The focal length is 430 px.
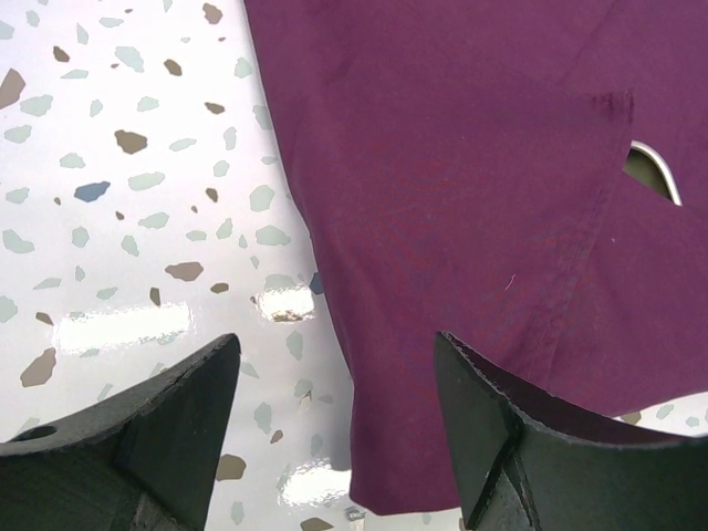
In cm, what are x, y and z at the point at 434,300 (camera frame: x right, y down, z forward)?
(3.9, 1.7, 23.3)

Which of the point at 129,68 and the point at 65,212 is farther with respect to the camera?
the point at 129,68

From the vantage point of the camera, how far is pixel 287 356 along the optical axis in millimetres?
256

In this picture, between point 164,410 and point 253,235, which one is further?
point 253,235

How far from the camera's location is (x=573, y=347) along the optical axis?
9.43 inches

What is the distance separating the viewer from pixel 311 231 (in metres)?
0.248

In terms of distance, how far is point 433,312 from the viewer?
0.758ft

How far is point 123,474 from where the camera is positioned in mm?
73

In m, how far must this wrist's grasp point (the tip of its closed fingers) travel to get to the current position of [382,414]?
0.077

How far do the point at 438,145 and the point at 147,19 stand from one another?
0.209 m

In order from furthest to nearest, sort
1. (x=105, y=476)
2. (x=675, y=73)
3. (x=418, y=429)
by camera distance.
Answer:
(x=675, y=73) > (x=418, y=429) > (x=105, y=476)

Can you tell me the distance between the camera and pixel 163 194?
10.23 inches

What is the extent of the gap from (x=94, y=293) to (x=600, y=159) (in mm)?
316

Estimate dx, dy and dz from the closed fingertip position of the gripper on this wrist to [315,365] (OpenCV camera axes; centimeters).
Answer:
(-1.9, 3.3, 11.0)

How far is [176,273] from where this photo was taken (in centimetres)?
25.2

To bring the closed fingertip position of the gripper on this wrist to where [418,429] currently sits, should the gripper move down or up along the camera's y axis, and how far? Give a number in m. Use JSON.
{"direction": "down", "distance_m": 0.053}

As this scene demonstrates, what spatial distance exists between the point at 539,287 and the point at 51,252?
0.277m

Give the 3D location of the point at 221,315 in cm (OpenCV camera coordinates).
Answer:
(-8.2, 2.7, 25.3)

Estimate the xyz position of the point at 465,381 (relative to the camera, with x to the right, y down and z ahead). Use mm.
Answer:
(27, 29, 110)

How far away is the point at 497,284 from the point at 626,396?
0.099 m

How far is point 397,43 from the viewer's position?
0.310 metres

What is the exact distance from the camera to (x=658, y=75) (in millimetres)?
368

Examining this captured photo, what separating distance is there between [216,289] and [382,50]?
0.652 ft

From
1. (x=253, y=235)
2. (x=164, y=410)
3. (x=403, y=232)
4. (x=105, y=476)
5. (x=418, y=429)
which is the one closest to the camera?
(x=105, y=476)

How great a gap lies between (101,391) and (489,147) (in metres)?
0.263

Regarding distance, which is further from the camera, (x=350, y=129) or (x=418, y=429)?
(x=350, y=129)

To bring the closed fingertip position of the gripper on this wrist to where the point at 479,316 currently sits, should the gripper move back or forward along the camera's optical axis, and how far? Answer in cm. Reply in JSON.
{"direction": "forward", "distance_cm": 8.8}
